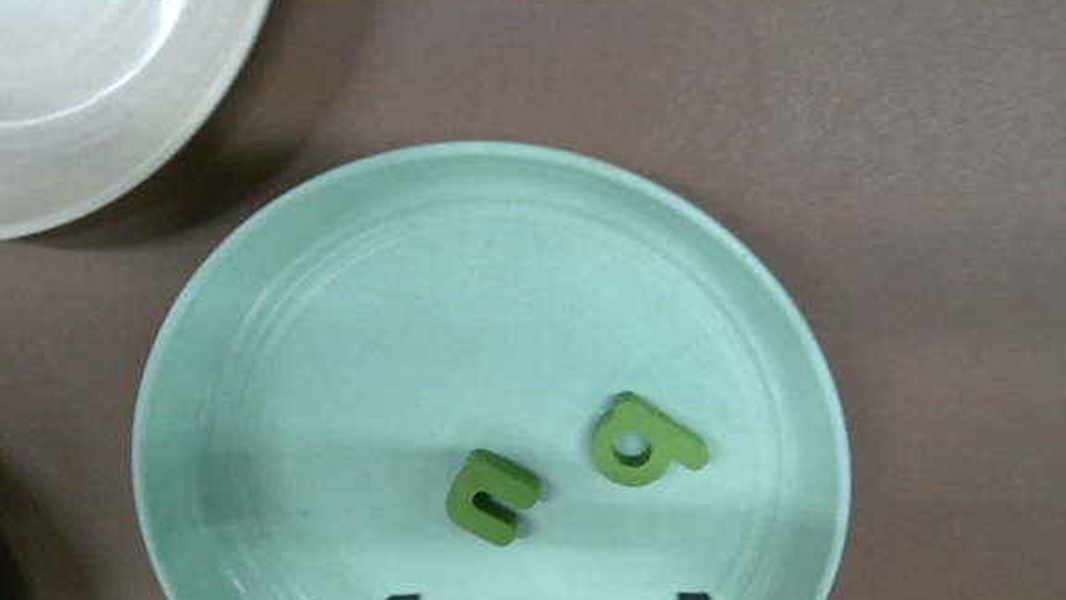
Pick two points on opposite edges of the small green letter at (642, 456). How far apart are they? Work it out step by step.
Physical size ≈ 2.4 cm
Edges: (625, 484), (668, 417)
Apparent size = √((668 - 625)² + (484 - 417)²) = 80 px
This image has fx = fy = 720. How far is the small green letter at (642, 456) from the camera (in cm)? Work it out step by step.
Distance = focal length · physical size / apparent size = 720 · 2.4 / 80 = 21.6 cm
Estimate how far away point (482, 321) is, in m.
0.21
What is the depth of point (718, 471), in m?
0.22
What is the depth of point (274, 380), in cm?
20.6
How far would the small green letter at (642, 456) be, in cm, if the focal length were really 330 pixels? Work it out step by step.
Distance = focal length · physical size / apparent size = 330 · 2.4 / 80 = 9.9 cm
